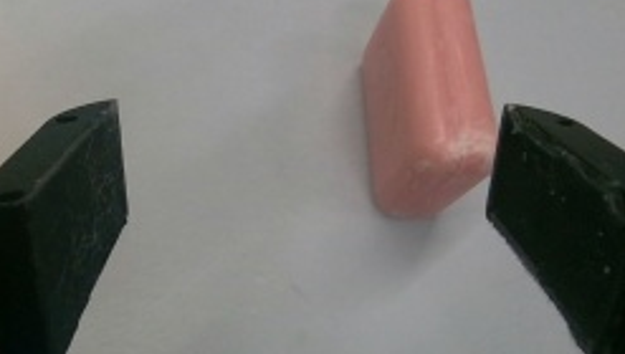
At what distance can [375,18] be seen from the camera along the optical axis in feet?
0.833

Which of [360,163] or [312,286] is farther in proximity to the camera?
[360,163]

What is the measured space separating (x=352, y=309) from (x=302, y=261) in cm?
2.5

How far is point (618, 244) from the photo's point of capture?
0.255 ft

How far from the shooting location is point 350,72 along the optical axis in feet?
0.787

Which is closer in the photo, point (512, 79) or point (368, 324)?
point (368, 324)

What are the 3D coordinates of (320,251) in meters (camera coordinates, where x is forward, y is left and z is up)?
(0.206, -0.002, -0.027)

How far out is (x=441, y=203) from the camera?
0.200 meters

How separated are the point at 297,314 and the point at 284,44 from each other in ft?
0.380

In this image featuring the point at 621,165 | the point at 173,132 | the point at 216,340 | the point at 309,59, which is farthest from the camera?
the point at 309,59

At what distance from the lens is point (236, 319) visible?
0.627 ft

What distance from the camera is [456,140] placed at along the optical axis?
0.566 ft

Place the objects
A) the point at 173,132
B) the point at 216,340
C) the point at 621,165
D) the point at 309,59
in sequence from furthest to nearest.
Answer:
the point at 309,59 → the point at 173,132 → the point at 216,340 → the point at 621,165

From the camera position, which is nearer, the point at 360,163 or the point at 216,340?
the point at 216,340

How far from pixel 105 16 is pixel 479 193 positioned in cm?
17.4

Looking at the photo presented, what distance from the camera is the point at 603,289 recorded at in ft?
0.267

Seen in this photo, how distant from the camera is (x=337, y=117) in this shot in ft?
0.754

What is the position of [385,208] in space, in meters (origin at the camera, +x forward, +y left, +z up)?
(0.208, -0.027, -0.012)

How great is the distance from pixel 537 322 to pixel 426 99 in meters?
0.097

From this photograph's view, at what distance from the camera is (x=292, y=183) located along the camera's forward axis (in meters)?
0.214

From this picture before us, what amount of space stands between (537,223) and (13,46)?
0.209 meters

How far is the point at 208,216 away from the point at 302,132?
5.2 centimetres

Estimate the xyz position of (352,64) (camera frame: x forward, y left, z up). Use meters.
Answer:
(0.242, -0.017, 0.050)
